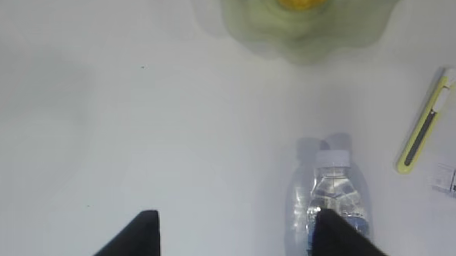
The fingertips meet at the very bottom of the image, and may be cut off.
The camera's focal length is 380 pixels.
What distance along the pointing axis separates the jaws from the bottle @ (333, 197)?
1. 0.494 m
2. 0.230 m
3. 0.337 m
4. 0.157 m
2
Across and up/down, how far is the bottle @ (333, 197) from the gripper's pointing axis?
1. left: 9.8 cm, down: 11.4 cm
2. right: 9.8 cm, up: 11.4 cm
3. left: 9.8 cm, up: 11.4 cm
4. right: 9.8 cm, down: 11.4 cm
4
